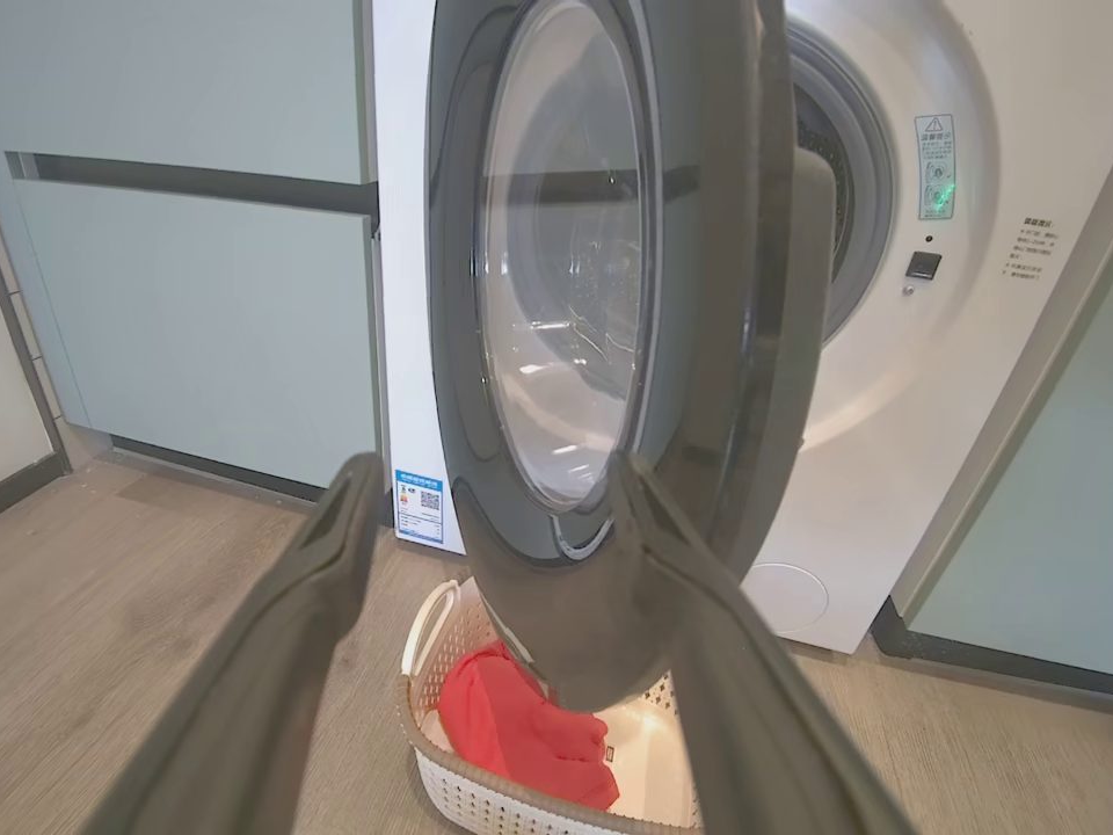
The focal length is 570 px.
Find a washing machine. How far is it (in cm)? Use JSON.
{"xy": [965, 96], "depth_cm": 40.5}
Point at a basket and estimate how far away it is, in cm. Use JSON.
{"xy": [486, 801], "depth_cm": 43.9}
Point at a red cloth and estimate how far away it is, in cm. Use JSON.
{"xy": [528, 740], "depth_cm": 47.7}
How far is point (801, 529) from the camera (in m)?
0.613
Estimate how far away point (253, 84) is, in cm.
55.9
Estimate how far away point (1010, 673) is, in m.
0.653
